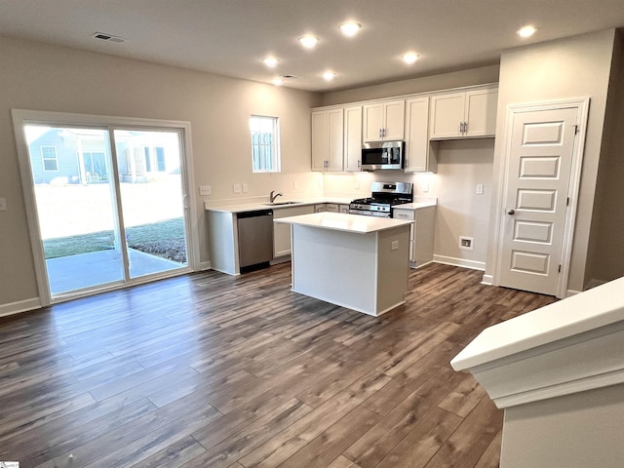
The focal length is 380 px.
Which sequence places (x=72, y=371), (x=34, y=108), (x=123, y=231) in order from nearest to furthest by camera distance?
1. (x=72, y=371)
2. (x=34, y=108)
3. (x=123, y=231)

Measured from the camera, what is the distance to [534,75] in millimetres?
4074

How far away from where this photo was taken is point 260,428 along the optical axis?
2191mm

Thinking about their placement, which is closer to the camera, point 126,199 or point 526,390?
point 526,390

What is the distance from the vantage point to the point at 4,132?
375 centimetres

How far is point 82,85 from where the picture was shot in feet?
13.7

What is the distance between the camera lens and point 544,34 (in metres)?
3.73

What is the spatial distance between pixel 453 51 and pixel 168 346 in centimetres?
432

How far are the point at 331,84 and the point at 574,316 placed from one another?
6.08 metres

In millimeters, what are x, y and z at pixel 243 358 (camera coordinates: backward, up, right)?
(-2988, -985, -545)

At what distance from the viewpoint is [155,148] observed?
194 inches

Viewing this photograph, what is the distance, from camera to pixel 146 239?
198 inches

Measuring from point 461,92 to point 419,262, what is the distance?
2.38m

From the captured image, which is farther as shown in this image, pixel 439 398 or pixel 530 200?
pixel 530 200

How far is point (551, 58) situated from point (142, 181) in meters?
4.91

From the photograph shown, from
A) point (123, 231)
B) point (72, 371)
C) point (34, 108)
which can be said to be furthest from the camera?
point (123, 231)

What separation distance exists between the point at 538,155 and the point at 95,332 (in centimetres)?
487

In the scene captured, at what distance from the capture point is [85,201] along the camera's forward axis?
4.41 m

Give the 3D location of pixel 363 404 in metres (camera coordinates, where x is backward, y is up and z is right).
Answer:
(-2.41, -1.09, 0.33)

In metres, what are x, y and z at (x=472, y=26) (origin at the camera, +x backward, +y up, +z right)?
(-3.53, 1.94, 1.50)

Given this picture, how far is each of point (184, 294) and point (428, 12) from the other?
12.6ft

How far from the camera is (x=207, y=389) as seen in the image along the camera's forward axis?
8.45 feet

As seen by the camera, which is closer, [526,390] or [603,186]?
[526,390]
